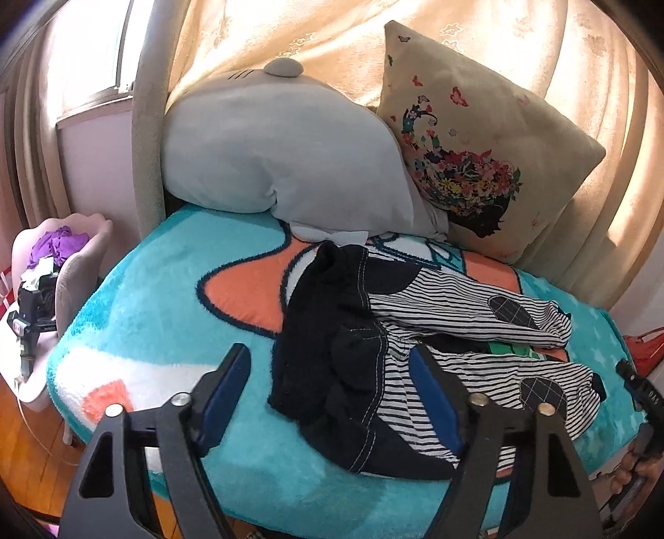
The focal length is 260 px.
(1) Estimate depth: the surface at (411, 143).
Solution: 30.2 cm
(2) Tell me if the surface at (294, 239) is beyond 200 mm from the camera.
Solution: yes
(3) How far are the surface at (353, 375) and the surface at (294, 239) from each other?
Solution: 20.0 cm
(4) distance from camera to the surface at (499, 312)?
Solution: 28.4 cm
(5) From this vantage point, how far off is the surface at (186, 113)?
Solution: 25.5 cm
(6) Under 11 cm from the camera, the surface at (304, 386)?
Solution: no
